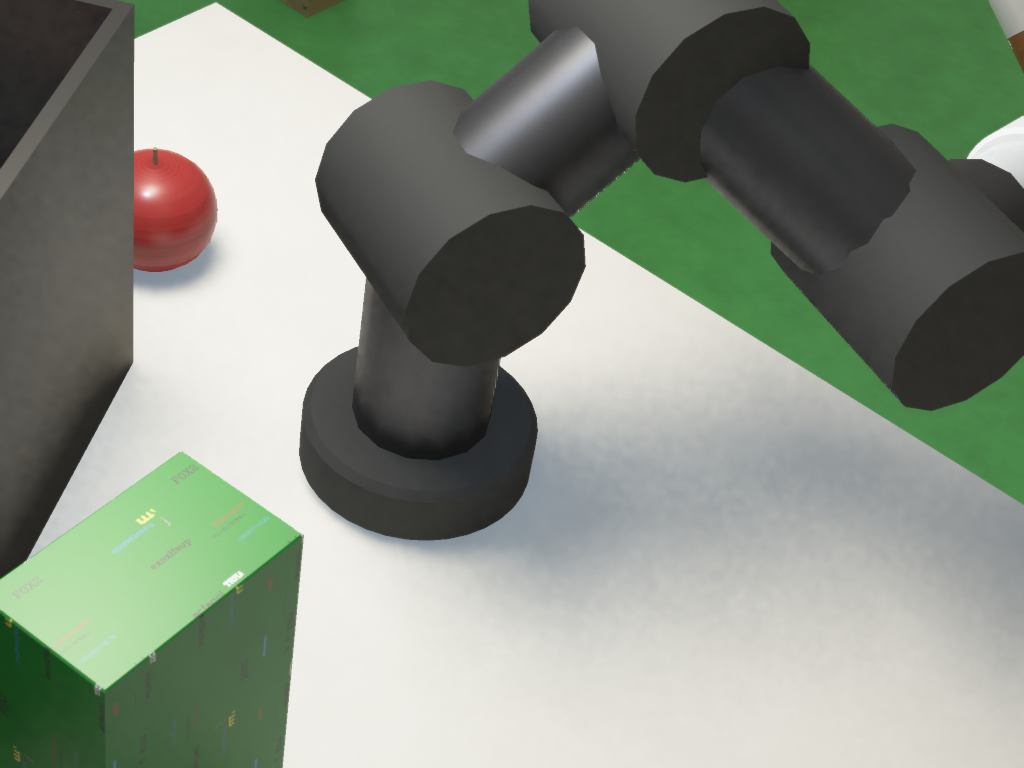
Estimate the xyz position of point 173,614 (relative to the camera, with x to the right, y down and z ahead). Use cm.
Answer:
(-11.9, 8.1, 67.5)

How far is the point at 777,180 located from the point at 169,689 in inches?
13.91

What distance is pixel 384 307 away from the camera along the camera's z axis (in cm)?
89.2

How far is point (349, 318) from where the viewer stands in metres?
1.066

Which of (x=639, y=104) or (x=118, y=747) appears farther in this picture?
(x=639, y=104)

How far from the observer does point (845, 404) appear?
1.070 meters

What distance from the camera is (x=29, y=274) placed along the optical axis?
81.3 cm

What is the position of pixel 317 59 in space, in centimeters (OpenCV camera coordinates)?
(-27.3, -45.5, 269.8)

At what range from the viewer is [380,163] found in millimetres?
861

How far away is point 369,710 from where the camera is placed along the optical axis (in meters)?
0.871

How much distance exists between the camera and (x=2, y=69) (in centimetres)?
89.9

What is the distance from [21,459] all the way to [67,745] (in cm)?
21.0

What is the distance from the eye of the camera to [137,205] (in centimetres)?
102.8

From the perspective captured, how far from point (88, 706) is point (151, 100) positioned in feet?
1.996

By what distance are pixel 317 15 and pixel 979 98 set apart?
0.986m

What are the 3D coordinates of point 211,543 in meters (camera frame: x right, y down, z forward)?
(-0.110, 0.058, 0.702)

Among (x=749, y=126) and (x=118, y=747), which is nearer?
(x=118, y=747)

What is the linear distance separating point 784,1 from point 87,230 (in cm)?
226.0

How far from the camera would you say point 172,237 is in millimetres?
1036

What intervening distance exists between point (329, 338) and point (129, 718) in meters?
0.408
